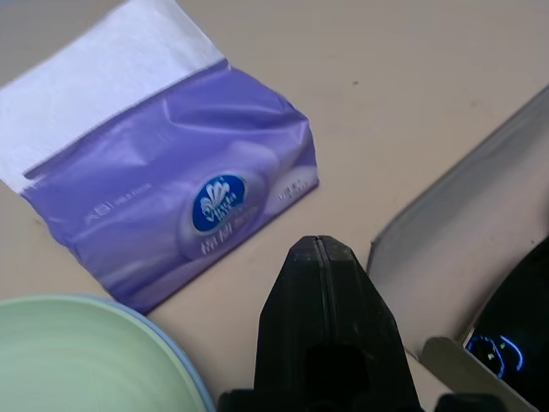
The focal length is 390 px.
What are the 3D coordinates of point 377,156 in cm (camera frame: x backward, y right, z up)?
(-21.8, 5.9, 2.8)

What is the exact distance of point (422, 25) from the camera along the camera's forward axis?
31.7 cm

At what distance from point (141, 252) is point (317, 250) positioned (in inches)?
3.26

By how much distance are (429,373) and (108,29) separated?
0.195 meters

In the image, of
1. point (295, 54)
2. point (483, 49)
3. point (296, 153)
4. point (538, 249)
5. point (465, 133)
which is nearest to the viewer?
point (538, 249)

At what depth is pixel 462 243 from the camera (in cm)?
16.5

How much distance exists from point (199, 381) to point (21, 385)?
0.081m

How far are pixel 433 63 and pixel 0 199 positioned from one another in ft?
1.053

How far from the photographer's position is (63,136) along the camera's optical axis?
0.537 feet

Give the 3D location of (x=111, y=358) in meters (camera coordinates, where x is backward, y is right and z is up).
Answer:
(-0.149, -0.063, -0.059)

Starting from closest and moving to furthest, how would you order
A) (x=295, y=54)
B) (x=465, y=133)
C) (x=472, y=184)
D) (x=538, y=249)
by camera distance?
(x=538, y=249), (x=472, y=184), (x=465, y=133), (x=295, y=54)

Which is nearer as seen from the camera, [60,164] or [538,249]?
[538,249]

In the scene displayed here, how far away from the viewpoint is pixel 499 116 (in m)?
0.220

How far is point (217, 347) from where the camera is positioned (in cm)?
15.9

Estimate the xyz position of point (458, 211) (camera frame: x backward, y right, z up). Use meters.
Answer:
(-0.169, 0.082, -0.002)

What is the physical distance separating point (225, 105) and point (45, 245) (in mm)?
141

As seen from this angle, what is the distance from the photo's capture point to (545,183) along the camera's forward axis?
0.582 ft

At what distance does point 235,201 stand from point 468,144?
134 mm

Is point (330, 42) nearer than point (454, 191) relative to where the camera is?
No

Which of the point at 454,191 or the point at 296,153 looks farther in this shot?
the point at 296,153

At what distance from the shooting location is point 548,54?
0.826 feet

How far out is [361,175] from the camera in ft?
0.691

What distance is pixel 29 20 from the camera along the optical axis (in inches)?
23.61
